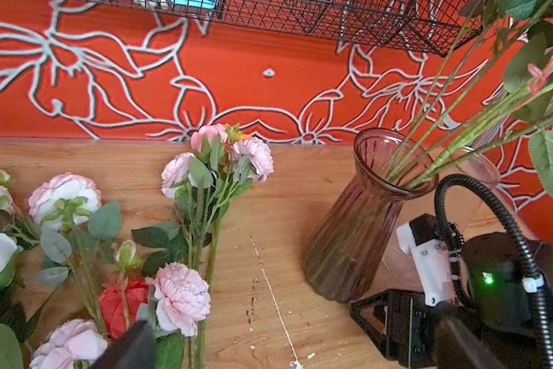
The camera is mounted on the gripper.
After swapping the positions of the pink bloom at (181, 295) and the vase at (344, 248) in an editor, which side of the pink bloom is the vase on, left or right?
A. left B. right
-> A
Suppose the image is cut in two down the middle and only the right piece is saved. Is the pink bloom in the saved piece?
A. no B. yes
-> A
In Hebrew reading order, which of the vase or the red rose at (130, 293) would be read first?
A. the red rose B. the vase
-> B
